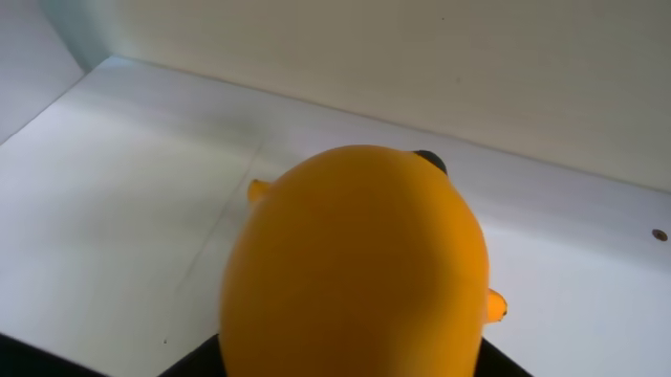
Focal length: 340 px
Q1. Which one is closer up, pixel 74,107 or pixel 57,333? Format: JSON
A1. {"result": "pixel 57,333"}

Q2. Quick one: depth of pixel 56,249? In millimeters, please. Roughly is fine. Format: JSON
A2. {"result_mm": 179}

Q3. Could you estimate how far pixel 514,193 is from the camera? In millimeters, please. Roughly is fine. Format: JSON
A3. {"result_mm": 205}

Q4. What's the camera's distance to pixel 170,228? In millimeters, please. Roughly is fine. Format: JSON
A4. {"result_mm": 187}

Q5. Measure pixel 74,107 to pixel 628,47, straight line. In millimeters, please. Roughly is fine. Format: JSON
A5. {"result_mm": 334}

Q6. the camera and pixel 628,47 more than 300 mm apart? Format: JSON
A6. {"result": false}

